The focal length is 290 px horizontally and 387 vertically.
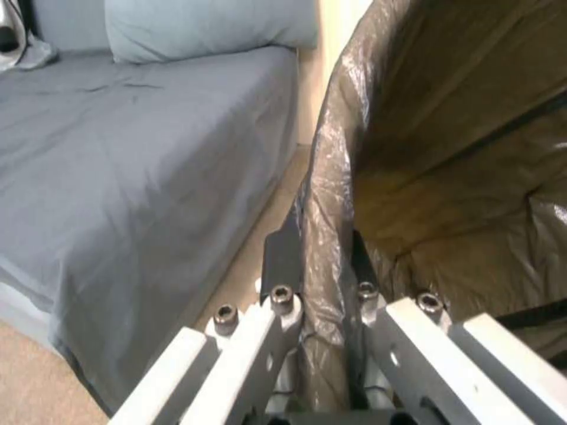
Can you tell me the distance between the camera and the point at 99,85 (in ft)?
2.510

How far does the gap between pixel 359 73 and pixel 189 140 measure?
42.0 cm

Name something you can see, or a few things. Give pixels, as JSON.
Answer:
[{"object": "trash bin", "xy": [443, 176]}]

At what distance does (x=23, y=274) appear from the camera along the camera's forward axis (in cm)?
33.8

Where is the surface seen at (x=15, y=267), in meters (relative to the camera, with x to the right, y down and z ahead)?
(-0.316, 0.045, 0.339)

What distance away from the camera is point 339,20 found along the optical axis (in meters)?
0.823

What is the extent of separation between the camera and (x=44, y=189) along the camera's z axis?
0.423m

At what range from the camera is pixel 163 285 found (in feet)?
1.452

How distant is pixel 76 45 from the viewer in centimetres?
106.4

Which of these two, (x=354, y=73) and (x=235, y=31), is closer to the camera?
(x=354, y=73)

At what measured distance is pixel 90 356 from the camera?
34.7cm

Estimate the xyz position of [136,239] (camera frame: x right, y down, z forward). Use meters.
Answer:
(-0.198, 0.023, 0.392)

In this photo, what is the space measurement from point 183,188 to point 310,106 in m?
0.631

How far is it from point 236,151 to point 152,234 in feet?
0.757

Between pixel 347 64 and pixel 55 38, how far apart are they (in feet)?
4.537

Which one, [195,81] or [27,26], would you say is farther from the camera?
[27,26]

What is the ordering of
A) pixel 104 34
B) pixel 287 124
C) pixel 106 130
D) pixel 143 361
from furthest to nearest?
1. pixel 104 34
2. pixel 287 124
3. pixel 106 130
4. pixel 143 361

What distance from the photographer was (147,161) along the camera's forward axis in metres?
0.449
